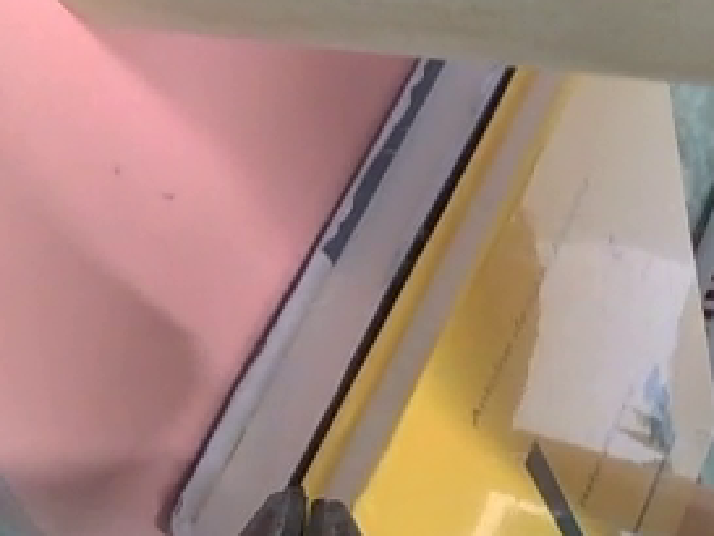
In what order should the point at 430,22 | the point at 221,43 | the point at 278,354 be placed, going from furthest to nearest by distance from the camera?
1. the point at 278,354
2. the point at 221,43
3. the point at 430,22

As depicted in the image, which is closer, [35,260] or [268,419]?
[35,260]

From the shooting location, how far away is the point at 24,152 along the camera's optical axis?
0.140 metres

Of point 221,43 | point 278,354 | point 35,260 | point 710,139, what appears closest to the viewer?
point 35,260

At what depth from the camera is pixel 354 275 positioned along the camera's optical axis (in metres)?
0.191

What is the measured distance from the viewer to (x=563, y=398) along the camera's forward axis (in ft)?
0.761

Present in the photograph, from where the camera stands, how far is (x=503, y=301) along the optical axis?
195mm

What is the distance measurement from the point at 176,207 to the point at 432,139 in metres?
0.060

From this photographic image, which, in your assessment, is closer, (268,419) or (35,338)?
(35,338)

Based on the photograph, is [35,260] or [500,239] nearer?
[35,260]

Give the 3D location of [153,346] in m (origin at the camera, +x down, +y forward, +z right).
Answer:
(0.013, 0.167, -0.033)

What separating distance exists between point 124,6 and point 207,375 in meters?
0.069

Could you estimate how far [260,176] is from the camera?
18.1cm

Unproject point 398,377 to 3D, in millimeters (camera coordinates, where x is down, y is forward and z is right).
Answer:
(19, 175, 7)

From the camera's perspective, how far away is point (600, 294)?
0.238m

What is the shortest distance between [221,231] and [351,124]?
0.129 feet

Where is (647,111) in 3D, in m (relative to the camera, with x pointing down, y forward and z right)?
(-0.035, 0.237, 0.066)

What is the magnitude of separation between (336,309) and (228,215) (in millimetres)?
27

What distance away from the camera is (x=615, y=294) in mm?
246

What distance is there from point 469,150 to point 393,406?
5.5 centimetres

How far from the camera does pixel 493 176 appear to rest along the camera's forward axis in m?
0.192

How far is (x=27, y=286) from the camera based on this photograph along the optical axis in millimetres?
144

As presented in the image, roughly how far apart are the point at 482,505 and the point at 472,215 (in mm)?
60
